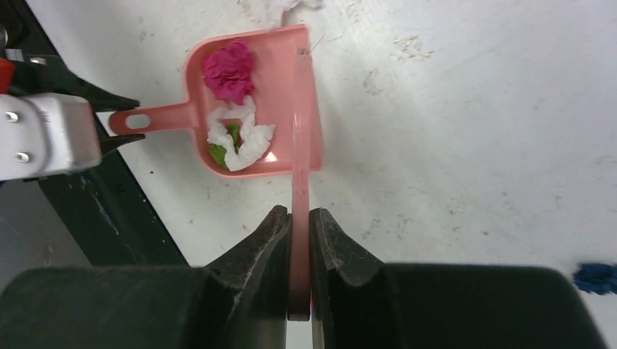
**Question:** How far away does pixel (522,113) sit from the point where this was shot? Round it.
**Answer:** approx. 29cm

**Question:** Any idea how far pixel (195,241) is from pixel (234,171)? Round it.
**Answer:** approx. 12cm

**Question:** What depth does the camera see pixel (215,154) at? Round it.
**Answer:** approx. 34cm

